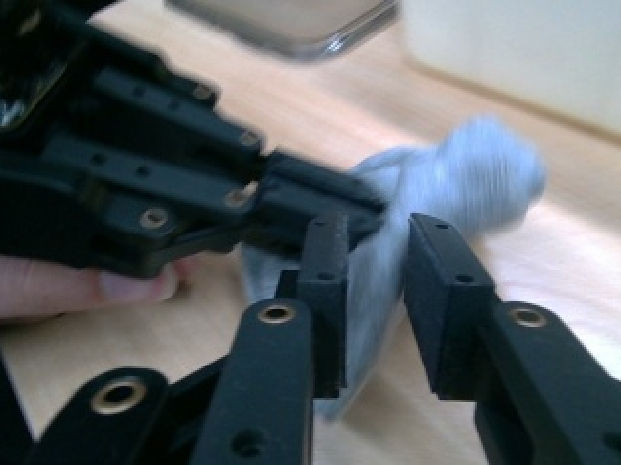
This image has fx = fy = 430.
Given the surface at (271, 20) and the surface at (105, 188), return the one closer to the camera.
The surface at (105, 188) is nearer.
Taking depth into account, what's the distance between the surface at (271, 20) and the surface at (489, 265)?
My estimate is 23.3 cm.
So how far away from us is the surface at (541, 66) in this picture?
About 16.2 cm.
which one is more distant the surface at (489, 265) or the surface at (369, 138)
The surface at (369, 138) is more distant.
